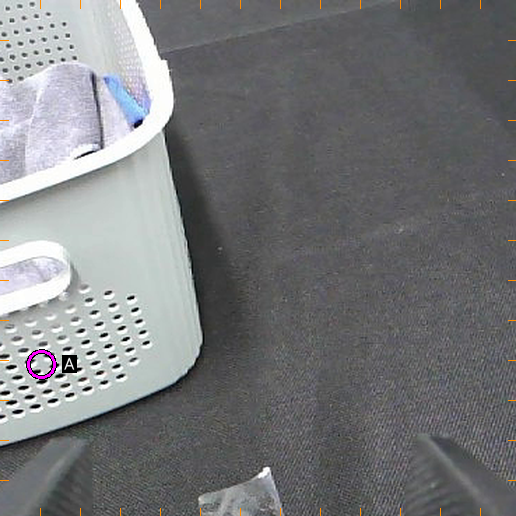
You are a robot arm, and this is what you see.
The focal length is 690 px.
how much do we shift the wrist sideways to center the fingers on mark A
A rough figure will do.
Left: 109 mm.
